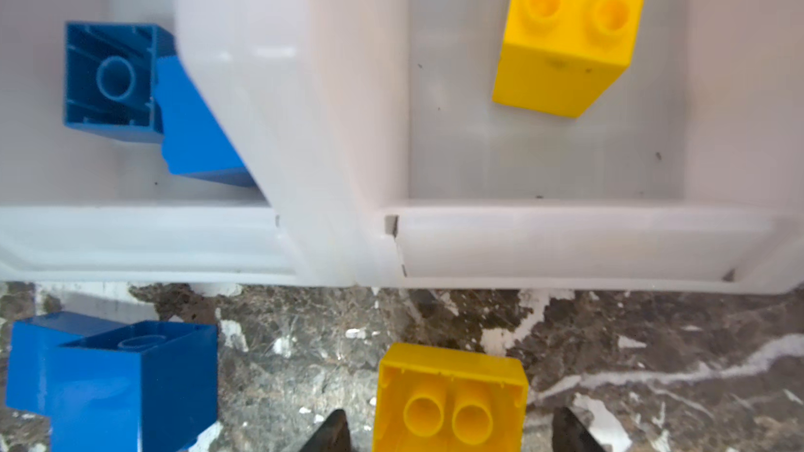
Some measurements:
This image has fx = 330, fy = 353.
After a 180-degree roll of the camera about its lens axis, is the square yellow plastic brick at (449, 415) pictured to the right or left of the blue brick at (133, 379)?
(1) right
(2) left
=> 2
If this image were displayed mirrored, would the blue lego at (114, 52) show up on the right or left half?
(1) right
(2) left
=> 1
Suppose the square yellow plastic brick at (449, 415) gets towed away from the blue brick at (133, 379). Which side of the square yellow plastic brick at (449, 415) is at the front, left or right?
(1) left
(2) right
=> 2
Plotting raw top-origin pixel (x, y) centers on a standard y-up chart, which point sits nearer the chart's top, the blue lego at (114, 52) or the square yellow plastic brick at (449, 415)?
(1) the square yellow plastic brick
(2) the blue lego
=> 1
Gripper yanks the blue lego at (114, 52) sideways, camera view: which way does it go, left or right?
(1) right
(2) left
=> 1
